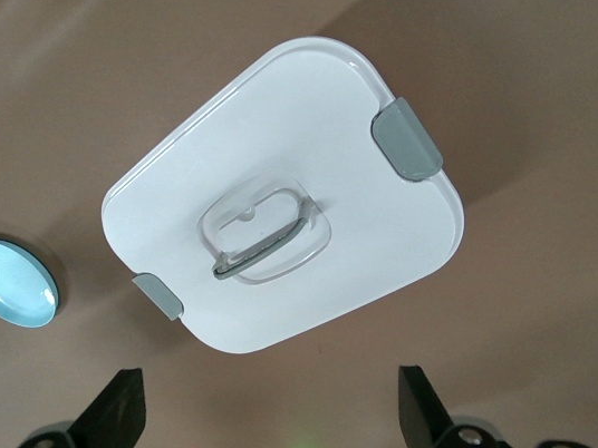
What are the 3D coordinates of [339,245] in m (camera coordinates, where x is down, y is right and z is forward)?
(0.020, 0.037, 0.395)

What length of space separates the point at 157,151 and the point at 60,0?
0.868 feet

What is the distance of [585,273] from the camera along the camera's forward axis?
0.52m

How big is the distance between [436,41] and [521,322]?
37.9 centimetres

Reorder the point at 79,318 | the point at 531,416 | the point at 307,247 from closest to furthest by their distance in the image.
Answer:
the point at 307,247, the point at 531,416, the point at 79,318

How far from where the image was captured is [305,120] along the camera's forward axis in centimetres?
34.4

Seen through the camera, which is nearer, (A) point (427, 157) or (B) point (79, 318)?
(A) point (427, 157)

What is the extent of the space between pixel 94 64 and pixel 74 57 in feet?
0.09

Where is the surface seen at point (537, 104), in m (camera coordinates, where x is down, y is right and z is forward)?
(-0.124, 0.246, 0.440)

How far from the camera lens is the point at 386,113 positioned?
32.5 centimetres

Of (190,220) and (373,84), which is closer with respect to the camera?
(373,84)

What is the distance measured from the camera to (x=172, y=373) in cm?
78.7

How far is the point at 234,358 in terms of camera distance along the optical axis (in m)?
0.73

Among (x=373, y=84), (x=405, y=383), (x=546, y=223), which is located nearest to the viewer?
(x=405, y=383)

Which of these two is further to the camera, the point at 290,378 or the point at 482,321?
the point at 290,378

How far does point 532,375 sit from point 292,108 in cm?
52.7

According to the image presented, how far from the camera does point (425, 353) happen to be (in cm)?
63.4

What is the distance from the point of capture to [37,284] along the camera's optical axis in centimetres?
74.0

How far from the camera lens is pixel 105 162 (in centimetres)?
59.2

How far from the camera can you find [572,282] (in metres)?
0.53

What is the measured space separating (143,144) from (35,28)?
0.602ft

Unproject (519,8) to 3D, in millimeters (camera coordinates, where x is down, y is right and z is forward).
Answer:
(-205, 209, 403)

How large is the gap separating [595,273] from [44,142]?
2.424 feet
